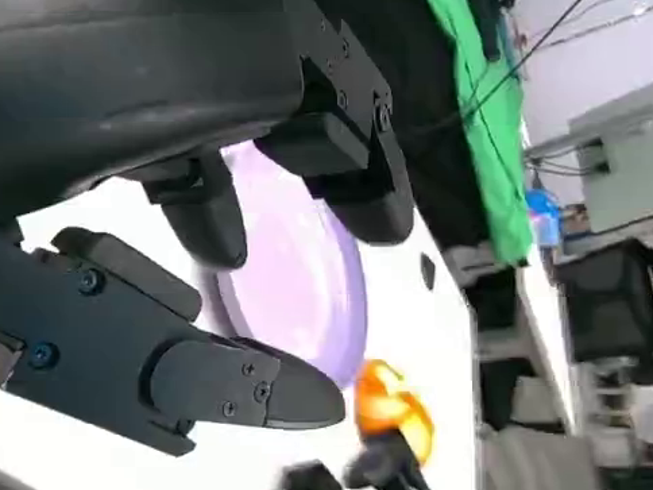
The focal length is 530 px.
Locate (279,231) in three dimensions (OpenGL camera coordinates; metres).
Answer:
(-0.037, 0.011, -0.423)

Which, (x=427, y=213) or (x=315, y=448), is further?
(x=427, y=213)

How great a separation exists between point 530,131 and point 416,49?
158.3cm

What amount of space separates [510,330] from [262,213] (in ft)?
3.322

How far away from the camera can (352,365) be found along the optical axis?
44.5 cm

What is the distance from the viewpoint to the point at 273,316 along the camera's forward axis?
0.392m

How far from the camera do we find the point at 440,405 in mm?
694

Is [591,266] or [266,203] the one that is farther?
[591,266]

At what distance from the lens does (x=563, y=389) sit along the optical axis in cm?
133.5

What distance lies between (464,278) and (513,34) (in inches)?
33.06

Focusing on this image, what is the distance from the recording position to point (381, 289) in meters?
0.603

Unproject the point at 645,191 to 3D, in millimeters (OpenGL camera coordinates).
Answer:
(781, 132, -1315)

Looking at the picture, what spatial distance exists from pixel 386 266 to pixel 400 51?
16.44 inches

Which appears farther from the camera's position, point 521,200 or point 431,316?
point 521,200

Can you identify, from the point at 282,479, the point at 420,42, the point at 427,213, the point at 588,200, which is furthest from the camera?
the point at 588,200

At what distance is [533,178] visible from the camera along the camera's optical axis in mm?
1666

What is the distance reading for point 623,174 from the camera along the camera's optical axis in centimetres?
139.1

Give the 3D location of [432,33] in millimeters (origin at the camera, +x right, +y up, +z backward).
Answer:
(166, 335, -843)

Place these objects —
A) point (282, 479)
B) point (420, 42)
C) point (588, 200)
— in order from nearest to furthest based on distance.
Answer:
point (282, 479) < point (420, 42) < point (588, 200)

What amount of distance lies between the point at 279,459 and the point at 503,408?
163.8 centimetres

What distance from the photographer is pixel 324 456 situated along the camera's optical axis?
16.21 inches

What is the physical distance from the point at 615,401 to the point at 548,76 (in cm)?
374.5

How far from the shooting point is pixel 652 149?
1.383 meters
